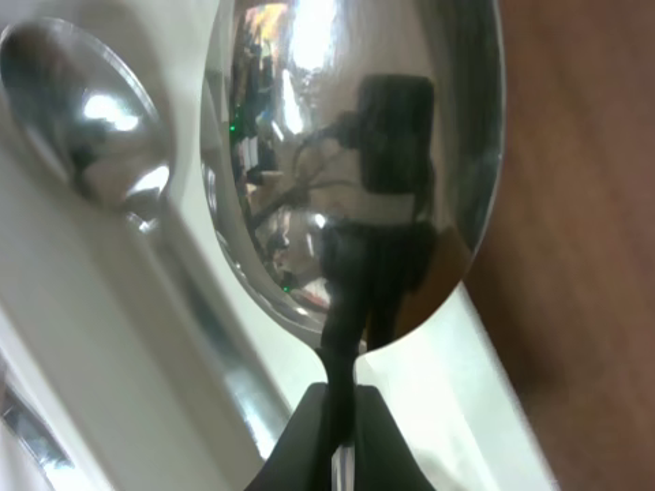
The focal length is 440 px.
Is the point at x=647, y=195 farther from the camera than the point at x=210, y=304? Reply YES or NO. YES
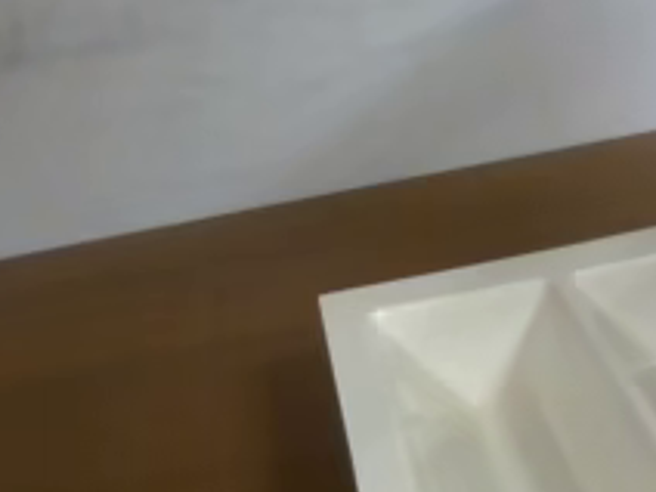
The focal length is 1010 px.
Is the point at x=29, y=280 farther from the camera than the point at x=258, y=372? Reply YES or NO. YES
